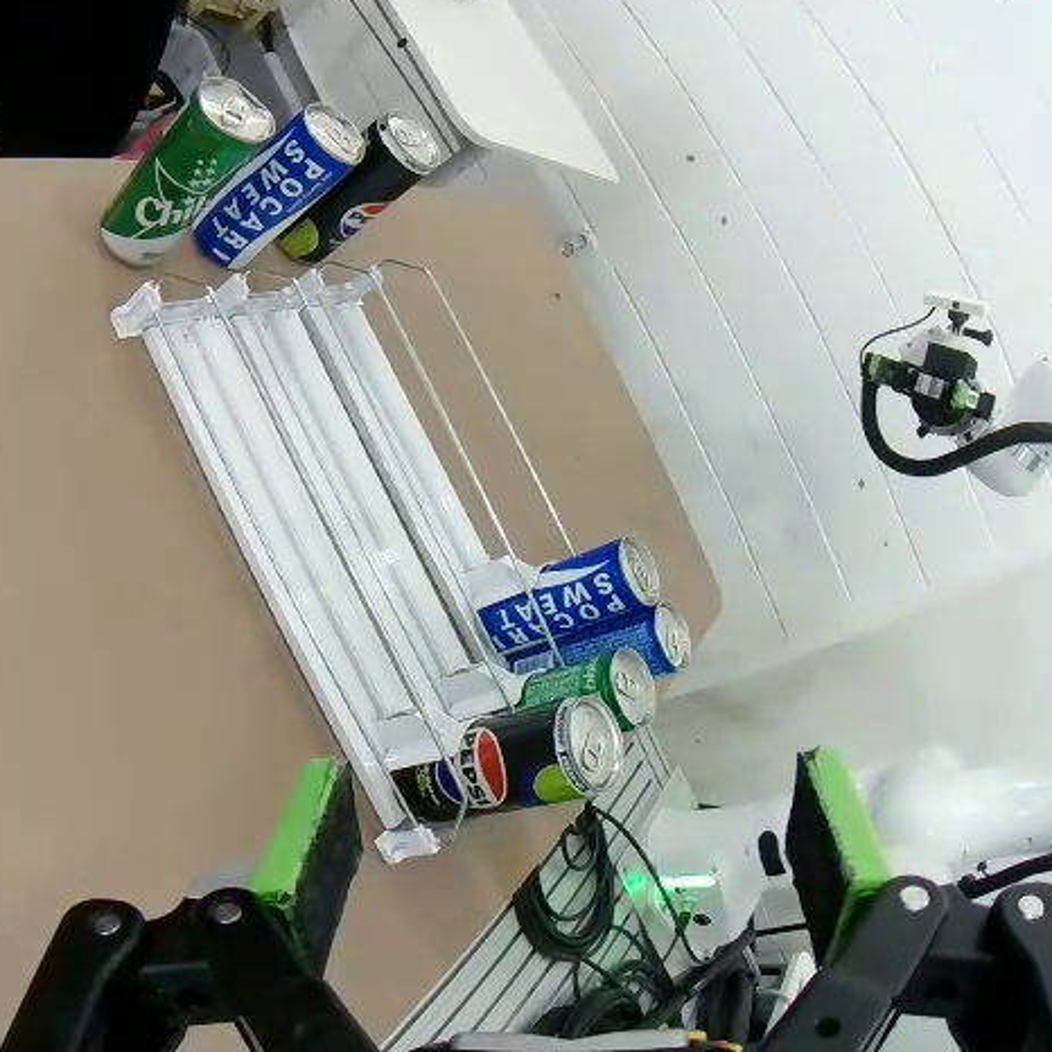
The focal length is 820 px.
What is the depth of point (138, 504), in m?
0.436
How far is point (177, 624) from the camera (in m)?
0.429
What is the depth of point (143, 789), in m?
0.378
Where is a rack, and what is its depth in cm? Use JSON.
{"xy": [375, 572], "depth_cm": 55.0}
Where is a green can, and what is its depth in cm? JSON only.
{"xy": [617, 678], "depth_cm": 47.6}
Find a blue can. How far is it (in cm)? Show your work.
Pixel: (606, 583)
Edges: (557, 563), (582, 631)
Size in pixels = sqrt((582 - 557)^2 + (631 - 563)^2) = 72 px
Real size ≈ 5.1 cm
Distance = focal length * real size / size in pixels = 820 * 5.1 / 72 = 58.1 cm
